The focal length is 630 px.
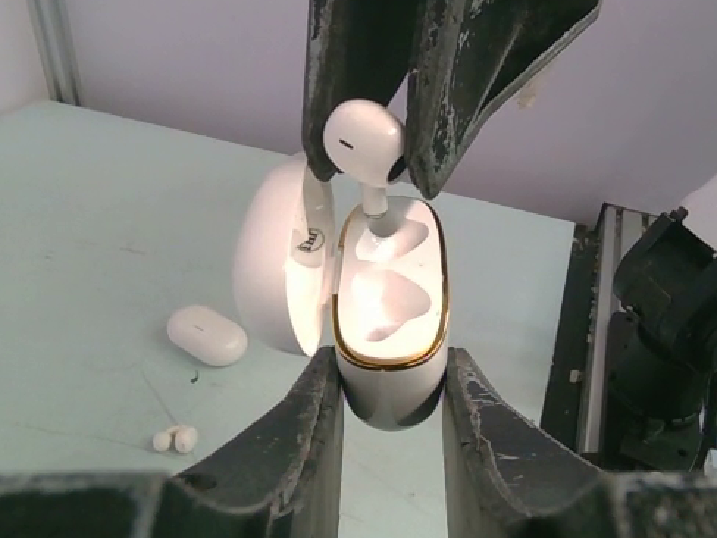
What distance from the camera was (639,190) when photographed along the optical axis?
69.9 centimetres

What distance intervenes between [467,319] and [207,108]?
48.5 centimetres

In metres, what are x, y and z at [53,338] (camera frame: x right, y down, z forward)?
(-0.233, 0.054, 0.503)

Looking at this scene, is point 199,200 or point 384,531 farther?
point 199,200

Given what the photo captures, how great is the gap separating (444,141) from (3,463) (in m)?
0.401

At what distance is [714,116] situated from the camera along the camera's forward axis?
0.632 metres

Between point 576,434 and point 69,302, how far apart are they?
0.418m

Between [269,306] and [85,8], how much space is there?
85.1 cm

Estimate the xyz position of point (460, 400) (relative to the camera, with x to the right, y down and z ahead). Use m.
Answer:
(0.018, 0.023, 0.107)

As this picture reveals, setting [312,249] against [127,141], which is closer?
[312,249]

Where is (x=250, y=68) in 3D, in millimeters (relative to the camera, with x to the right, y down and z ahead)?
(-130, -244, 789)

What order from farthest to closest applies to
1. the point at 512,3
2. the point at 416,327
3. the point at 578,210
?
1. the point at 578,210
2. the point at 512,3
3. the point at 416,327

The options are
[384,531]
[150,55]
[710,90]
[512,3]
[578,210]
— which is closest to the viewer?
[512,3]

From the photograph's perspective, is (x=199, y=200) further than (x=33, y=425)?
Yes

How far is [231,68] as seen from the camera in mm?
798

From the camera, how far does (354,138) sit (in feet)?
0.392

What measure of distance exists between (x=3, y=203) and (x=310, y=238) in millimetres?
634

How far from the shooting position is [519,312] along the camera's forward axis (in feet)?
1.827

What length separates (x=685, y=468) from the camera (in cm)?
40.9

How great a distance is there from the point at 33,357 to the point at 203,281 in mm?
145

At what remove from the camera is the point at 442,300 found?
12.4cm

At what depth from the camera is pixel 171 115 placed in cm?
86.7

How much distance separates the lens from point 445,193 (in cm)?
72.6
